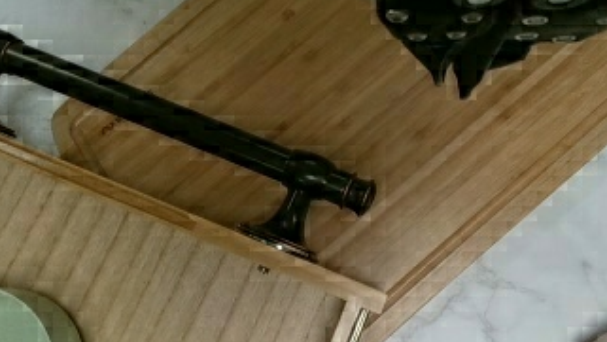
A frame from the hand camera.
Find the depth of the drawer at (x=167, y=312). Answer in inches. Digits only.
16.1
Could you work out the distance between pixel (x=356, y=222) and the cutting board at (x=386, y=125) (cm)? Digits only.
7.6
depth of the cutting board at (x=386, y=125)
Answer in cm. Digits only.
43.5
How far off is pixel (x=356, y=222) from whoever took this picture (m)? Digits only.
0.425
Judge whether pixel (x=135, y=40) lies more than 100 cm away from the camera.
No.
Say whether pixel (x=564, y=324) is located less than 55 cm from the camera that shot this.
Yes.
